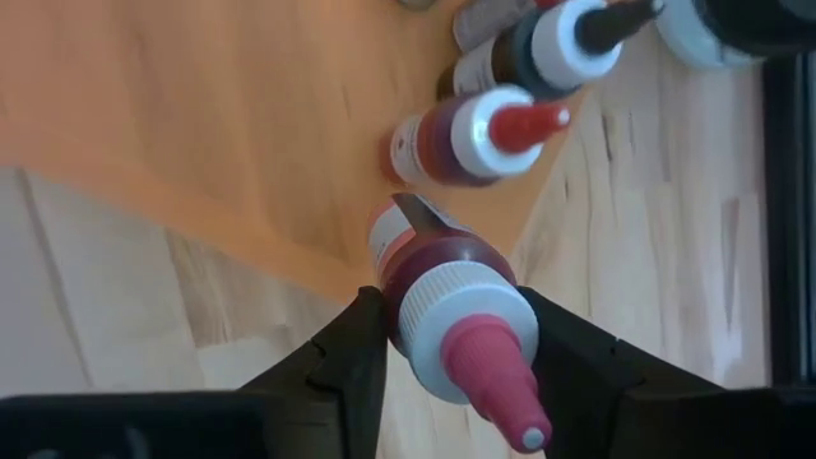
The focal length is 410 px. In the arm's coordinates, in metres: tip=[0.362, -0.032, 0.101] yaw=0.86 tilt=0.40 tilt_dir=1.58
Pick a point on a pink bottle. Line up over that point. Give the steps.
Pink bottle: at (463, 327)
Going straight down, the gripper lands at: (449, 302)
Error right in the image ≈ -0.008 m (as if seen from straight overhead; perspective puts the point's pixel right of the landing spot)
Error up in the image ≈ 0.002 m
Image right, in the arm's axes = (cos(yaw), sin(yaw)) = (cos(0.86), sin(0.86)) = (0.652, 0.758)
Image up, in the arm's axes = (-sin(yaw), cos(yaw)) = (-0.758, 0.652)
Move = error right × image right + error up × image up = -0.008 × (0.652, 0.758) + 0.002 × (-0.758, 0.652) = (-0.007, -0.005) m
Target = tip + move = (0.362, -0.032) + (-0.007, -0.005) = (0.355, -0.037) m
Length of the move = √((-0.007)² + (-0.005)²) = 0.009 m
Lined up before the move (within 0.02 m)? 0.009 < 0.02, so yes
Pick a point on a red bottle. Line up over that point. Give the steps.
Red bottle: at (466, 145)
Going straight down, the gripper lands at: (449, 302)
Error right in the image ≈ 0.014 m
Error up in the image ≈ 0.044 m
Image right, in the arm's axes = (cos(yaw), sin(yaw)) = (cos(0.86), sin(0.86)) = (0.652, 0.758)
Image up, in the arm's axes = (-sin(yaw), cos(yaw)) = (-0.758, 0.652)
Move = error right × image right + error up × image up = 0.014 × (0.652, 0.758) + 0.044 × (-0.758, 0.652) = (-0.024, 0.039) m
Target = tip + move = (0.362, -0.032) + (-0.024, 0.039) = (0.338, 0.007) m
Length of the move = √((-0.024)² + 0.039²) = 0.046 m
Lined up before the move (within 0.02 m)? 0.046 ≥ 0.02, so no
